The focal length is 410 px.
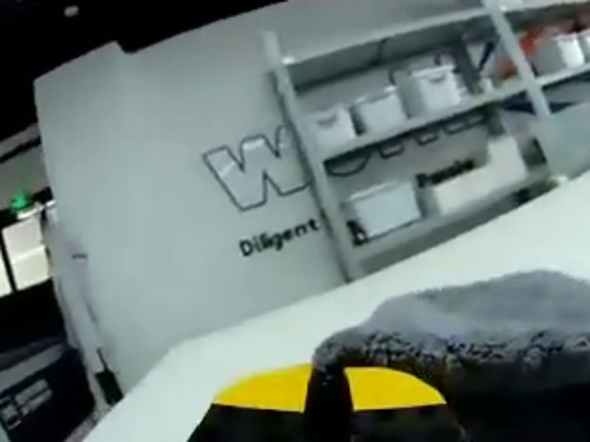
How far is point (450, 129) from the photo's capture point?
111.08 inches

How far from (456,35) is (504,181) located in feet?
3.816

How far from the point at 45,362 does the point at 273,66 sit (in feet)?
7.155

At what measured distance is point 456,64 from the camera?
114.30 inches

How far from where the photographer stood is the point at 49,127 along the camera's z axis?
2.497 meters

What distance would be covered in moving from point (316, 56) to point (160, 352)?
2.084 m

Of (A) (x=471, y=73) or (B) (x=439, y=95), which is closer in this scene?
(B) (x=439, y=95)

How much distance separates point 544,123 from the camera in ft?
6.645

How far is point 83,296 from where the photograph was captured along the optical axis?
7.285 feet

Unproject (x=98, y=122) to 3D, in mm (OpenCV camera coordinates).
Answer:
(-1389, -663, 2576)

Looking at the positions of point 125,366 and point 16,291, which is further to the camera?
point 16,291

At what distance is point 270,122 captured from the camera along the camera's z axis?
277.6 centimetres

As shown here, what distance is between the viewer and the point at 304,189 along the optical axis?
9.013ft

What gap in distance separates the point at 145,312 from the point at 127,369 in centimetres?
42.2

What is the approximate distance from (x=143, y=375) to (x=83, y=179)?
4.463ft

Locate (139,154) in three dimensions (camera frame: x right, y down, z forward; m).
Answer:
(-1.067, -0.433, 2.620)

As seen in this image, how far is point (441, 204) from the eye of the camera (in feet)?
7.666

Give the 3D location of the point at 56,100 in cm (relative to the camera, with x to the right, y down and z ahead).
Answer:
(-175.7, -82.7, 252.1)

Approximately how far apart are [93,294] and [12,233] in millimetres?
1398

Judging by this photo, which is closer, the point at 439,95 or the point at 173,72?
the point at 439,95

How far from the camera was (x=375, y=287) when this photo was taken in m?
0.875
